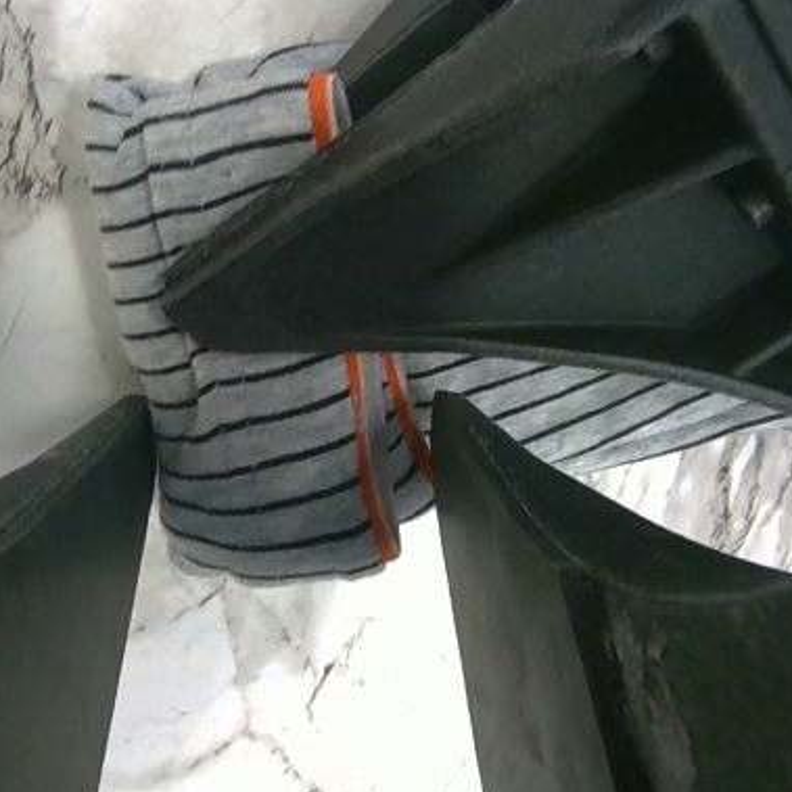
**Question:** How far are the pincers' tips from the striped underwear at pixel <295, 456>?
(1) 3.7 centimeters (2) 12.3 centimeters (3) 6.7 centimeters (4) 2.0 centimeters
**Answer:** 4

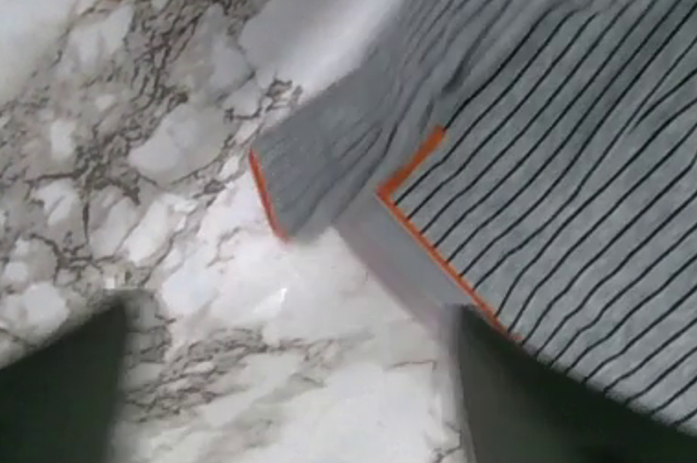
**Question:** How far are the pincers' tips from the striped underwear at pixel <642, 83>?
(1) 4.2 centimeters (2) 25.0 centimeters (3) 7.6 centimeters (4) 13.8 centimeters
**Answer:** 4

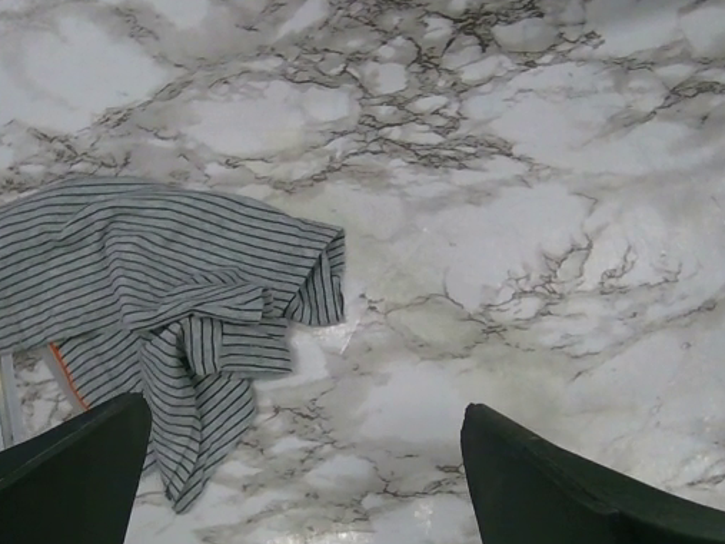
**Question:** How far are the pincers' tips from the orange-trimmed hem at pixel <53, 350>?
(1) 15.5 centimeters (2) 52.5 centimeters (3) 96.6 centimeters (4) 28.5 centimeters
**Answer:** 4

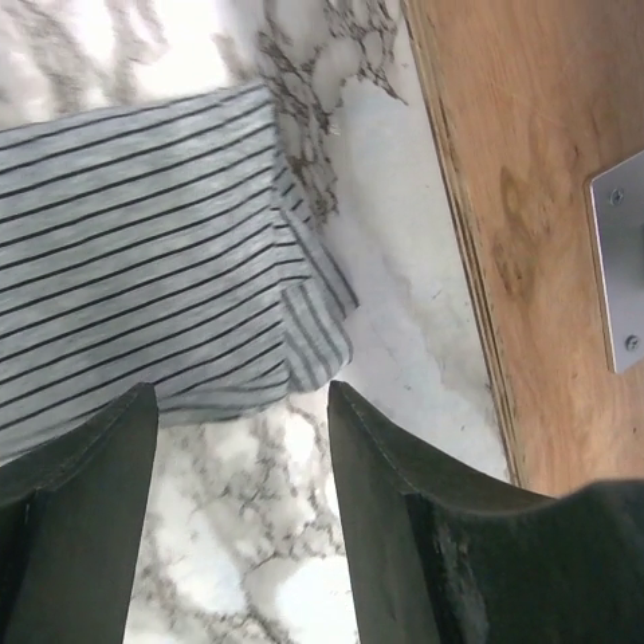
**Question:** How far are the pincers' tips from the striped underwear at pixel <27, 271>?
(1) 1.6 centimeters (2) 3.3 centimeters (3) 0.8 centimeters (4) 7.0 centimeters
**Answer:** 4

